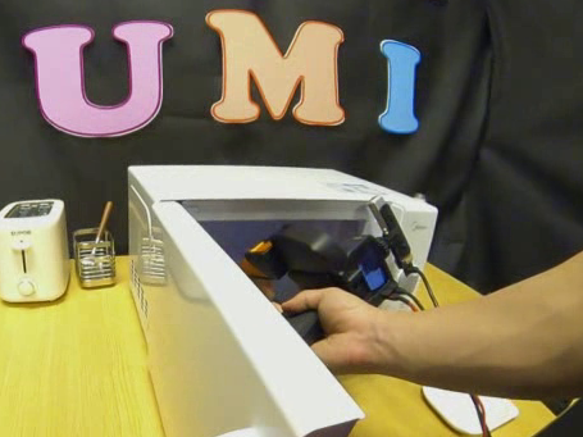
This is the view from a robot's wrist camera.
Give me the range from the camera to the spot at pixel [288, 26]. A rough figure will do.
~91 cm
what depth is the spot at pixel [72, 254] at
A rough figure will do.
~72 cm
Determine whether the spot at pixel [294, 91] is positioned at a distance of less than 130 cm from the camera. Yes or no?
Yes
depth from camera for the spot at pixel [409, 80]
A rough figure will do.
~110 cm
